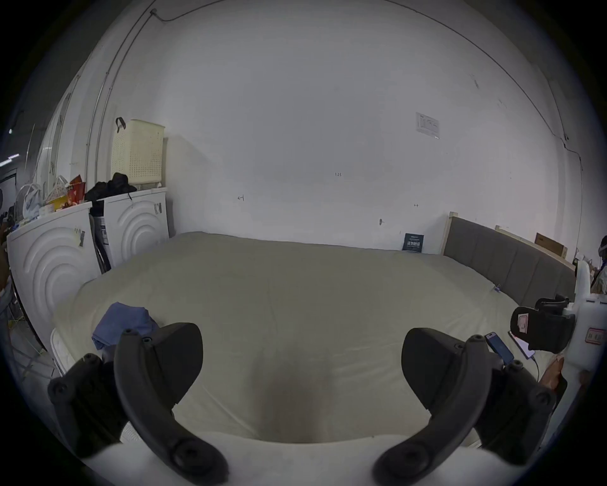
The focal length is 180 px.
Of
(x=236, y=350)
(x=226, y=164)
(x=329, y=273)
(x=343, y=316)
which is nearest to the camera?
(x=236, y=350)

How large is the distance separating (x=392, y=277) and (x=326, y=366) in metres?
0.496

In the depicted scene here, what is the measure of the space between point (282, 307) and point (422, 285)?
55.1 cm

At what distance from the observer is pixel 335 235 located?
3.500 ft

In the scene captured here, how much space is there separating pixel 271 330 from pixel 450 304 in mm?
618

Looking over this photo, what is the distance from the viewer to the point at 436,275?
0.679 meters

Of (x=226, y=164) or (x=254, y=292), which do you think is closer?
(x=254, y=292)

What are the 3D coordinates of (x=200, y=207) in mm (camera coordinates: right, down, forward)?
(-692, -245, 1067)

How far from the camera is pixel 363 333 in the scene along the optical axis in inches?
15.52

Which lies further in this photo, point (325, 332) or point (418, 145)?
point (418, 145)

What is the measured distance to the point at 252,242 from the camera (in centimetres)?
95.1

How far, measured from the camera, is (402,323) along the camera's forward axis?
420mm

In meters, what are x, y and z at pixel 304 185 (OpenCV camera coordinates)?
(0.002, -0.339, 1.011)

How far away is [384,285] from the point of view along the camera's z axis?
1.992ft

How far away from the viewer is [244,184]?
107.9cm

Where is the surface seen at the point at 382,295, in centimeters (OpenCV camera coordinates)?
(26.3, 17.4, 54.7)

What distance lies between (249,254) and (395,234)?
34.00 inches

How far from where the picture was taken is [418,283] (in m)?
0.621

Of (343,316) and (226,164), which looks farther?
(226,164)

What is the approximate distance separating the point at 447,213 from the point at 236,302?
1315 millimetres

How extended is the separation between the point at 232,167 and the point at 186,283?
0.811 meters

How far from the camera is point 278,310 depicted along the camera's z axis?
0.456 meters

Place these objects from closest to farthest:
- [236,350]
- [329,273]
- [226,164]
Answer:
[236,350]
[329,273]
[226,164]
